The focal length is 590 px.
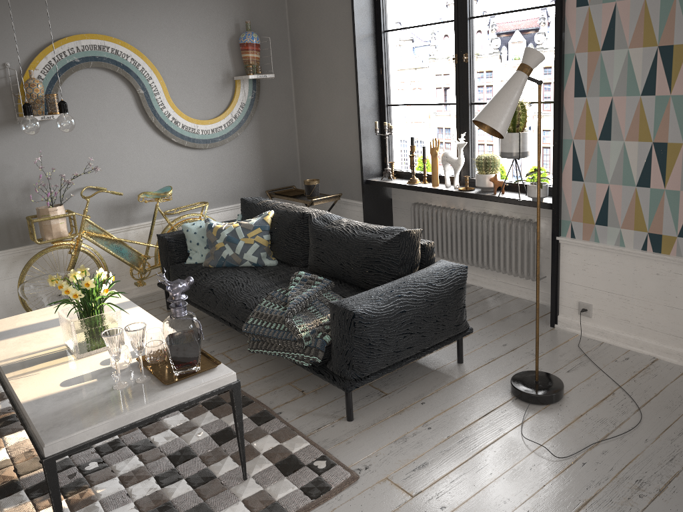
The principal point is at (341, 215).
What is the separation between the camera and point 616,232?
11.0 ft

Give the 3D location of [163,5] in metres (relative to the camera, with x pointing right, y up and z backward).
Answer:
(-1.41, 1.67, -4.68)

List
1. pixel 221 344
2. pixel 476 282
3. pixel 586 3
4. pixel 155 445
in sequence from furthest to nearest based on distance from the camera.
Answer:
pixel 476 282 → pixel 221 344 → pixel 586 3 → pixel 155 445

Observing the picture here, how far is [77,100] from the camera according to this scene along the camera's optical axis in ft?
14.4

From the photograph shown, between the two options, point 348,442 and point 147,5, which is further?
point 147,5

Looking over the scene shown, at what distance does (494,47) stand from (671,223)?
39.4 metres

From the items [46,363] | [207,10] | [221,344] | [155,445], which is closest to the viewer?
[46,363]

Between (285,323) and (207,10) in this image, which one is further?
(207,10)

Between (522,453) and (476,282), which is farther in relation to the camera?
(476,282)

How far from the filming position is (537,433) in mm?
2674

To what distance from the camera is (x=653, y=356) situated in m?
3.29

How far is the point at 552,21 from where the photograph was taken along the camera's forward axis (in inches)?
1426

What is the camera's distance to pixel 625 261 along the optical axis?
3336mm

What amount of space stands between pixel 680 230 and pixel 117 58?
13.0 feet

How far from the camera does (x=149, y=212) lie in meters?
4.83

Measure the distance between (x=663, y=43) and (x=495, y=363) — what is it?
6.22 feet

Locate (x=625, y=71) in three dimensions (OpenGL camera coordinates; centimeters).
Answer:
(151, 77, -315)

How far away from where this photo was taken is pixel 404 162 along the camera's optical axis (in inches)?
1912

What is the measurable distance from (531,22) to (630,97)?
37627 millimetres

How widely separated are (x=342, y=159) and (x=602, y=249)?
2407 mm

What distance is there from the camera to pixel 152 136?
4760 millimetres

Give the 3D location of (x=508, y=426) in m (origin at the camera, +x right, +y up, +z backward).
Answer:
(0.77, -0.98, -2.74)

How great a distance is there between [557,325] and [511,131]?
50.0 inches
